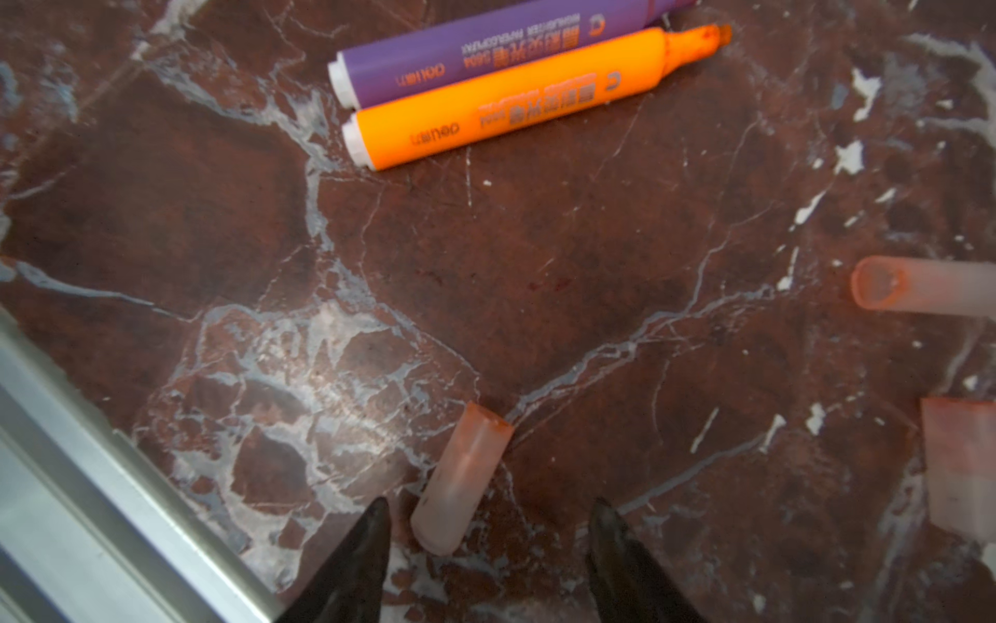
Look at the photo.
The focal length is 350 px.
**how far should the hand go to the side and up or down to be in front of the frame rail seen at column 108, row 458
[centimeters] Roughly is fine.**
11 left, 0 up

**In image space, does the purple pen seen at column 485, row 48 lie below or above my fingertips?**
above

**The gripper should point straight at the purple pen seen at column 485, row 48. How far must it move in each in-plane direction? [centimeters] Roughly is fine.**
0 right, 11 up

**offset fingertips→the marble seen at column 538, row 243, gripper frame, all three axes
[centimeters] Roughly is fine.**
2 right, 6 up, 5 forward

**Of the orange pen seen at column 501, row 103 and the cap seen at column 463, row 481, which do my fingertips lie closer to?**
cap

